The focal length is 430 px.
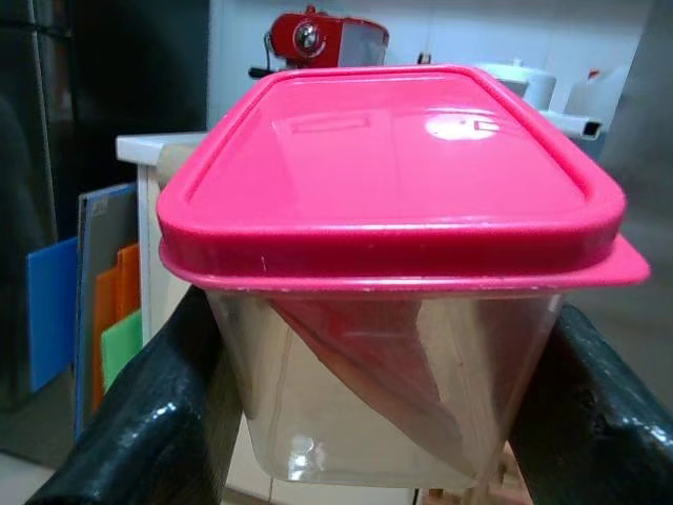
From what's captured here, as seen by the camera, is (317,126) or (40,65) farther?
(40,65)

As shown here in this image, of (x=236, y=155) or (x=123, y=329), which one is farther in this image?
(x=123, y=329)

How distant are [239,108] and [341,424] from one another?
71 mm

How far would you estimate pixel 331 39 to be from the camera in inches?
35.01

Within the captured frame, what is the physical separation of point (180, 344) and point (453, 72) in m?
0.096

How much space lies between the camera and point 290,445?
0.308 feet

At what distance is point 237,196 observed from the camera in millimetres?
63

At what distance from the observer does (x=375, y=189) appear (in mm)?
63

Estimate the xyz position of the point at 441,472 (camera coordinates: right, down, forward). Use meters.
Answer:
(0.023, 0.049, 0.092)

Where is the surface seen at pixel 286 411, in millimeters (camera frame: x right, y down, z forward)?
(-10, 33, 86)

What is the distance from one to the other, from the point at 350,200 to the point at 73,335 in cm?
84.9

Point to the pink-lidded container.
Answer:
(394,201)

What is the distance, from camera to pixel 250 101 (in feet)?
0.319

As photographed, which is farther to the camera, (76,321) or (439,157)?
(76,321)

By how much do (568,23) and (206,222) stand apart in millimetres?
1220

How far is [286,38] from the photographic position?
2.995ft

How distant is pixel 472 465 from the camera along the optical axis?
3.45 inches

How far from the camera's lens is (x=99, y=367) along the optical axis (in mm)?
797
